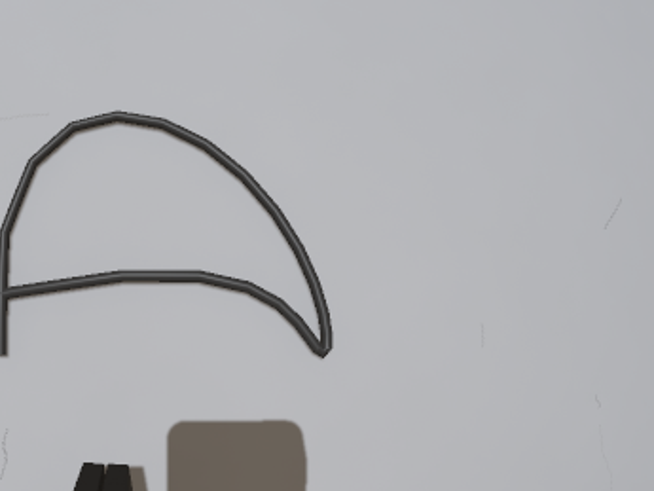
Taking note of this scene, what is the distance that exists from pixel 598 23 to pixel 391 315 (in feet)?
0.683

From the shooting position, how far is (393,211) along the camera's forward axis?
16.9cm

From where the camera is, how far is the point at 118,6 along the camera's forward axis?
0.163 m

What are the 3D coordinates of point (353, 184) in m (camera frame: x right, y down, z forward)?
(0.009, -0.020, 0.168)

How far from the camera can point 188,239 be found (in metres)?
0.149

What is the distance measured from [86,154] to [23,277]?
45 millimetres

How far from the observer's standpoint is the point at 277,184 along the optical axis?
0.161m

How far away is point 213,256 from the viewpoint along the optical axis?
5.89 inches

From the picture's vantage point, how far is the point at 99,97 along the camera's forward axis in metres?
0.152

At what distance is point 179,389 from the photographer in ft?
0.452

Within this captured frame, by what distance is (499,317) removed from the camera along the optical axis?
0.172 metres

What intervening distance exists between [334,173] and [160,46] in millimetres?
76

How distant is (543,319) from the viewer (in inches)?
6.97

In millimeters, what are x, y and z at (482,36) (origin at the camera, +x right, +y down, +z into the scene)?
(71, -91, 202)

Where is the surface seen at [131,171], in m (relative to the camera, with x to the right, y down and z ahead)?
(-0.061, -0.025, 0.149)
